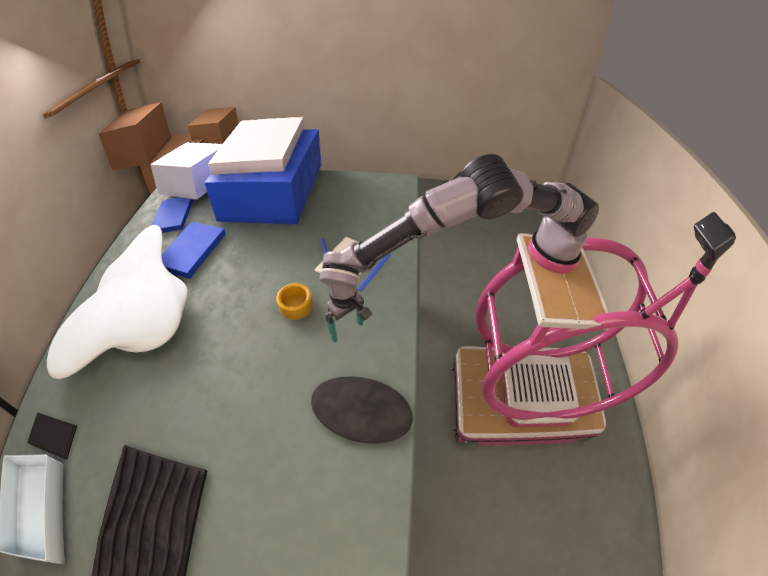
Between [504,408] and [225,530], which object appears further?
[504,408]

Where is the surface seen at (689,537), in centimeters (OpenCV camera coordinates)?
(148.9, 121.6, 101.3)

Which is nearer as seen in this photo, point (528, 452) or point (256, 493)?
point (256, 493)

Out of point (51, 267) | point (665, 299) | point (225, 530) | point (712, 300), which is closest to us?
point (225, 530)

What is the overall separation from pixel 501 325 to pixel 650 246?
1.080 meters

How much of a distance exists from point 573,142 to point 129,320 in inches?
134.12

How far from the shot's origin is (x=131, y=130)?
209.7 cm

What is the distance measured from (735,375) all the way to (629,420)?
788mm

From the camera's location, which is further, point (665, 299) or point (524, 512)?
point (524, 512)

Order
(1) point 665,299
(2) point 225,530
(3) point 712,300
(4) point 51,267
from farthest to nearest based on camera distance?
(4) point 51,267, (3) point 712,300, (1) point 665,299, (2) point 225,530

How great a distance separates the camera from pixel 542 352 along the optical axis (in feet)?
5.616

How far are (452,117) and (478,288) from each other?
147.7 centimetres

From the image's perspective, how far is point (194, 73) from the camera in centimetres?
248.2

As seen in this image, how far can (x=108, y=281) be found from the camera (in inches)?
45.25

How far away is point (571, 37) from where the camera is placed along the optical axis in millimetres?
2076

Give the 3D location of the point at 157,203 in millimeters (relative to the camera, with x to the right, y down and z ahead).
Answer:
(-1215, -453, 1652)

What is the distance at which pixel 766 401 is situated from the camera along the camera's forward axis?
82.1cm

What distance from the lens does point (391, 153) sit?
3.067m

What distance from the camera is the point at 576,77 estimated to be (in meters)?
2.319

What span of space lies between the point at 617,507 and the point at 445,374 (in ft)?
4.069

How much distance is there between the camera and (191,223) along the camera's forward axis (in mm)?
1480

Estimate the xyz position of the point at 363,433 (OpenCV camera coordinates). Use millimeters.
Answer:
(-56, 394, 929)

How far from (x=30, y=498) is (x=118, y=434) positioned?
46.4 centimetres
